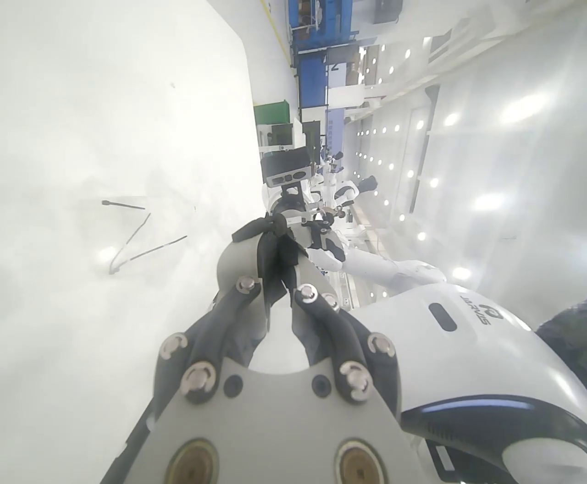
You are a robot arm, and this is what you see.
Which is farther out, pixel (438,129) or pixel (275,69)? pixel (438,129)
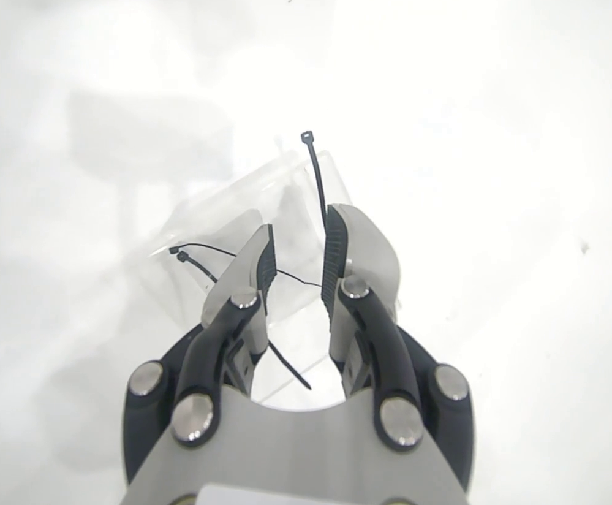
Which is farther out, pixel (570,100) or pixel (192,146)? pixel (570,100)
